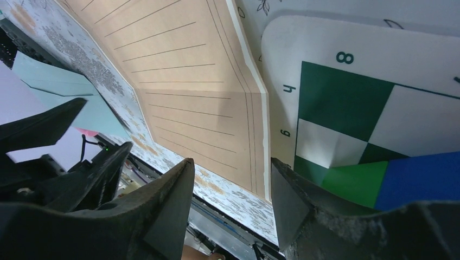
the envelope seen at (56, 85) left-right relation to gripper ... left
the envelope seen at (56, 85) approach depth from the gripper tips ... 0.224 m
